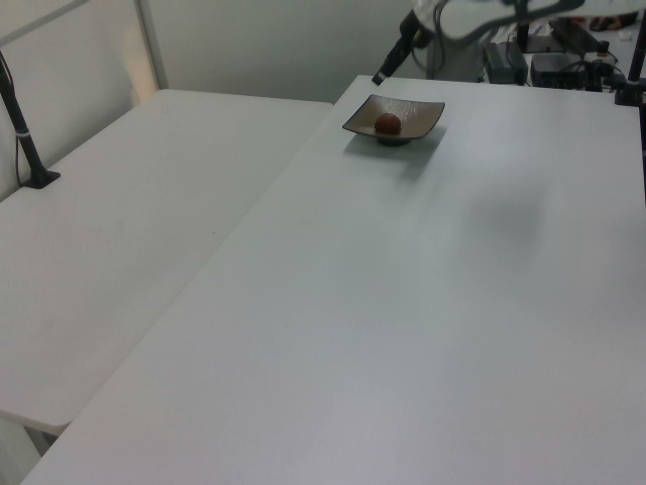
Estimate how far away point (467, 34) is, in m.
1.087
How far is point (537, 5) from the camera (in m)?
1.013
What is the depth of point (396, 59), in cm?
127.2
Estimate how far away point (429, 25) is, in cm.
122.6
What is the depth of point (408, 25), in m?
1.258
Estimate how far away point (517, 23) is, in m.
1.044
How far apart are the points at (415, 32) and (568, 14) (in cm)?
32.8
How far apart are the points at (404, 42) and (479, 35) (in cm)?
22.7
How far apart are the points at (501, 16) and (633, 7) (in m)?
0.203
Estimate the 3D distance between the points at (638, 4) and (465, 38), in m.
0.273
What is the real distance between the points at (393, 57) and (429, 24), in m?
0.096
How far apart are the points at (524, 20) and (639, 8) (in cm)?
17.5
